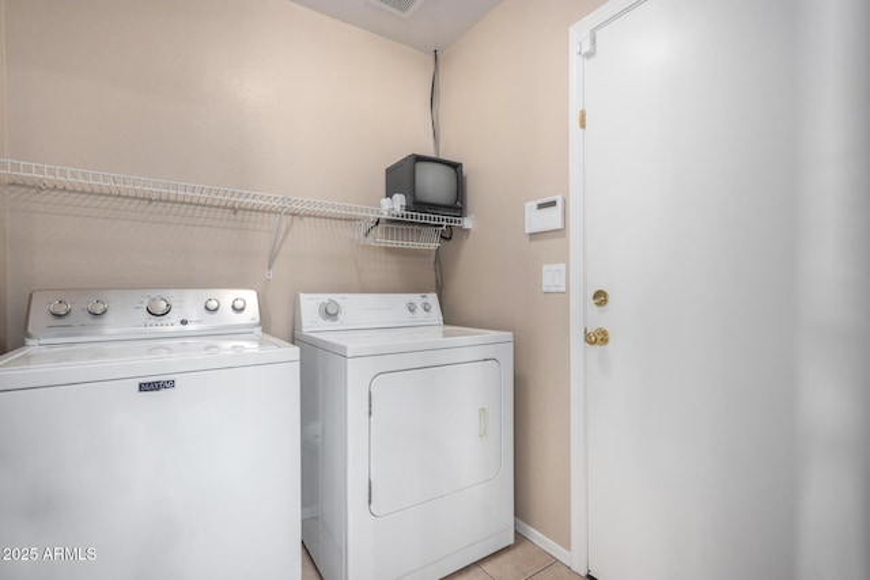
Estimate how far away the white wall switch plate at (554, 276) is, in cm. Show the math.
Edges: (554, 263), (554, 293)
Real size ≈ 12.0 cm
Size in the image = 293 - 263 = 30 px
Focal length ≈ 390 px
Distance = focal length * real size / size in the image = 390 * 12.0 / 30 = 156.0 cm
